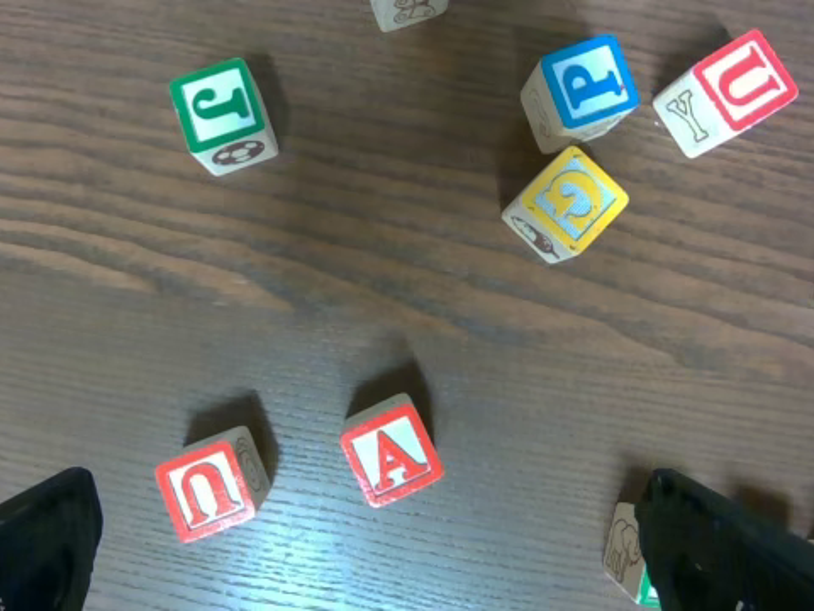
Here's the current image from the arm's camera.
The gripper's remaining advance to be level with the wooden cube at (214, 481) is 3.2in.
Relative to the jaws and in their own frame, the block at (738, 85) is 5.5in to the right, 2.2in up and 5.8in forward.
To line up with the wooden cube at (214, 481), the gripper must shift left.
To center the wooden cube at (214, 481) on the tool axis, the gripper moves 2.1in to the left and 2.9in down.
